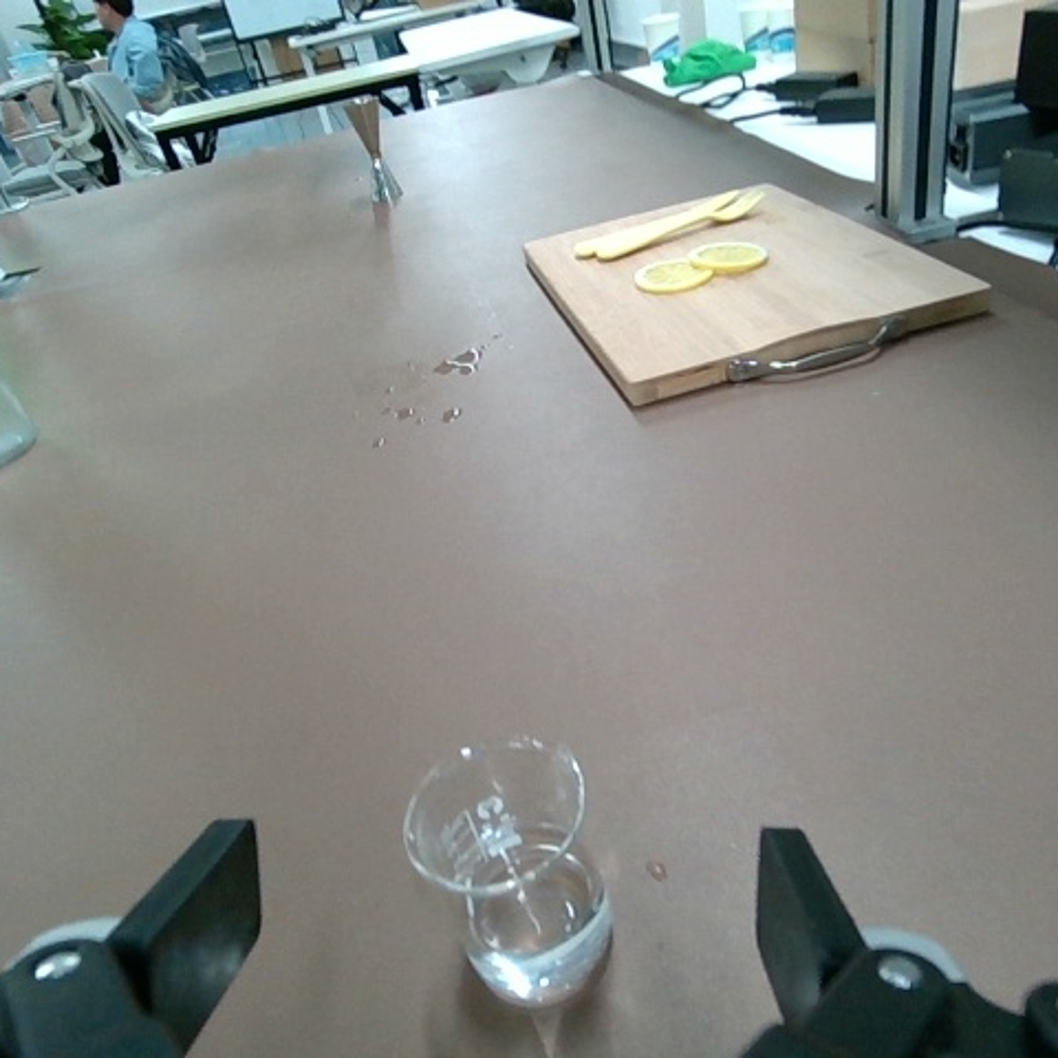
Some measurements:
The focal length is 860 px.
Prompt: A scan reads the image's pixels row by row starting from the top. Which does it reach first, the cup at (494,816) or the jigger at (362,111)?
Response: the jigger

Prompt: Would a depth camera at this viewpoint give the cup at (494,816) a lesser depth reading than the jigger at (362,111)?
Response: yes

Prompt: Suppose a robot drags the jigger at (362,111) a little to the left. Relative to the image, is that toward the centre or away from the centre?
Response: away from the centre

Prompt: If I push the wooden cutting board at (838,276) from its left side, will it move away from the centre or toward the centre of the photo?
Response: away from the centre

